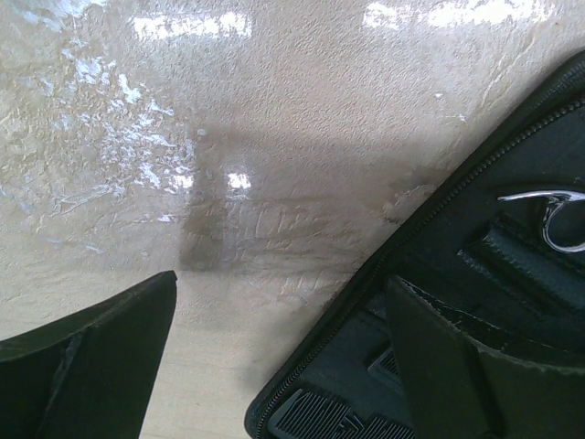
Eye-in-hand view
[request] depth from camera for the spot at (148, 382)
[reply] 120 millimeters.
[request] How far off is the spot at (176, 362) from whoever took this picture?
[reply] 187 millimeters.
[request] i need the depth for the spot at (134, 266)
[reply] 159 millimeters.
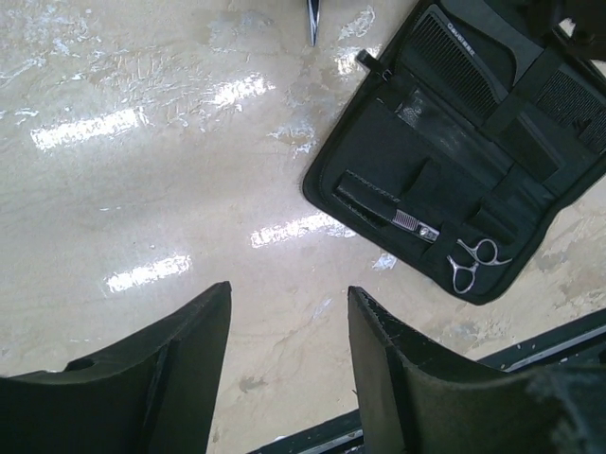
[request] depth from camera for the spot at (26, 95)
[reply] 233 millimeters.
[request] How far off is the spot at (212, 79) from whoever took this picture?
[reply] 255 millimeters.
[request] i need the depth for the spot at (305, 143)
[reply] 280 millimeters.
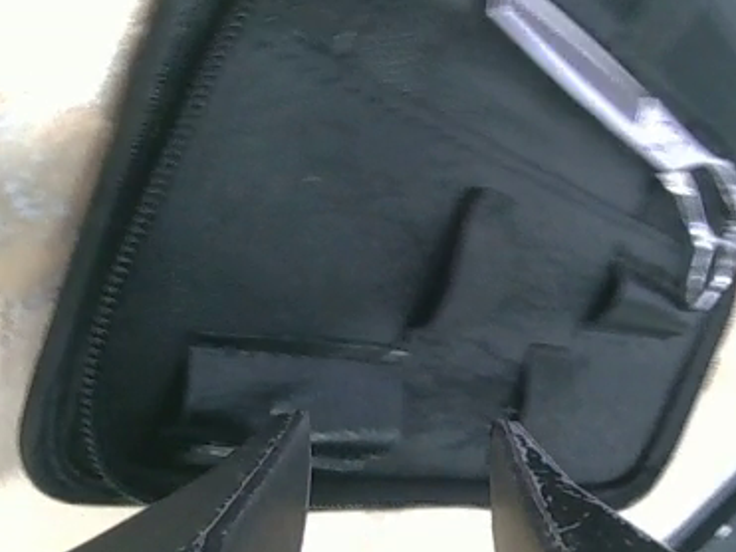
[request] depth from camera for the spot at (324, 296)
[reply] 164 millimeters.
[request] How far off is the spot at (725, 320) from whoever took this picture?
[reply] 267 millimeters.
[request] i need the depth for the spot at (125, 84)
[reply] 135 millimeters.
